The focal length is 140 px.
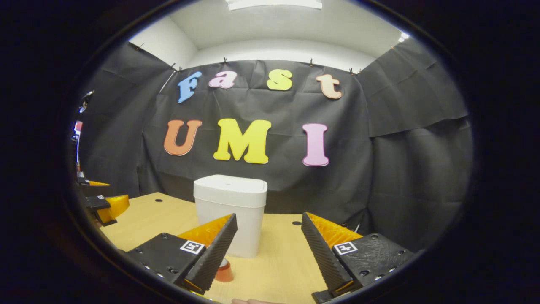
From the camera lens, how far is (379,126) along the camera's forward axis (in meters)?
0.643

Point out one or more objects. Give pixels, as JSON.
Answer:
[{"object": "bin", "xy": [230, 211]}, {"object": "orange-red pop can", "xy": [223, 271]}]

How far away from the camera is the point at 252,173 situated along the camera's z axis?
31.07 inches

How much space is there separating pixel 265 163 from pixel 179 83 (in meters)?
1.146

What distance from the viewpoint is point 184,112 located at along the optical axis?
81.7 cm

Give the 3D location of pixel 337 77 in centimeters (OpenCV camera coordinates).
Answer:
(52.9, -71.7, 81.6)

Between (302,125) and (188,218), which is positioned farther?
(302,125)

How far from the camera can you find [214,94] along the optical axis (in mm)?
833

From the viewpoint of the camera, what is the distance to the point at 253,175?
78.7 cm

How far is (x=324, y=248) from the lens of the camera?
71 mm

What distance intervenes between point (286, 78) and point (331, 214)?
1.141m

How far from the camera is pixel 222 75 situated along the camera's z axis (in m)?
0.859

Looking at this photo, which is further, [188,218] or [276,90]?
[276,90]

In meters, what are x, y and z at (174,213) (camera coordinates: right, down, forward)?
(-0.518, 0.347, 0.515)

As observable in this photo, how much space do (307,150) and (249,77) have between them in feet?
2.509

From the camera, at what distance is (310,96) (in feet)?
2.717

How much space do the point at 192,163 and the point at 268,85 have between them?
0.815m
